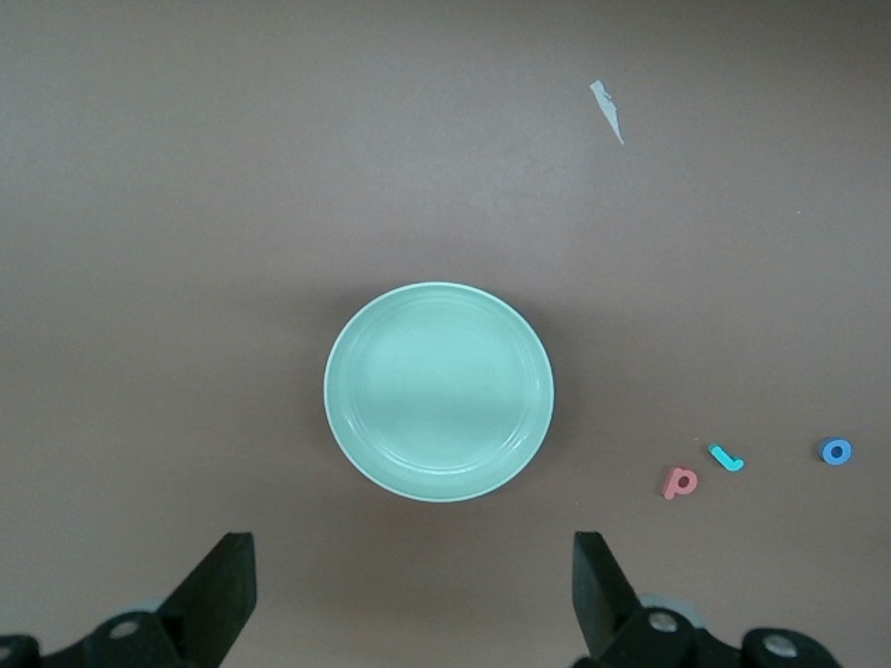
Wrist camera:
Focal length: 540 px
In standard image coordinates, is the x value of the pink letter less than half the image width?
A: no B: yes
A
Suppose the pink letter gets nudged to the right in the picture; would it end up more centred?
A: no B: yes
A
